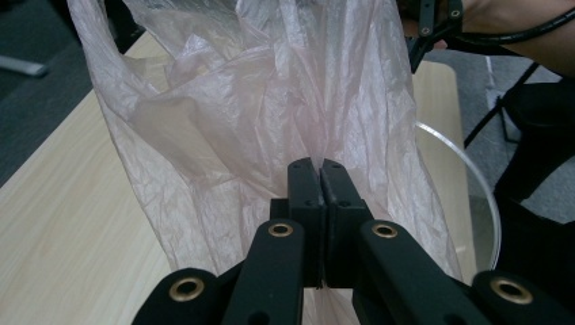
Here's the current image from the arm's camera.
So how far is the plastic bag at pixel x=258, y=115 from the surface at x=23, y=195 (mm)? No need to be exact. About 398 mm
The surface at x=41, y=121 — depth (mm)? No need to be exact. About 1414 mm
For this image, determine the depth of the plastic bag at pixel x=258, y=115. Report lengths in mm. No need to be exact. About 171 mm
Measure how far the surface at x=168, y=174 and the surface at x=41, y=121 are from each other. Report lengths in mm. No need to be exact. About 1674 mm
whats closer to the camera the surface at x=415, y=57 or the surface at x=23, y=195 The surface at x=415, y=57
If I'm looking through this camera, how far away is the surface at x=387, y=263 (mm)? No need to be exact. About 59 mm
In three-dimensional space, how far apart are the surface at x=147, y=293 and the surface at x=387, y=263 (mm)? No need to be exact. About 332 mm
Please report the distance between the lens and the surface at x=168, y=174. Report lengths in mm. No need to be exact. About 186 mm
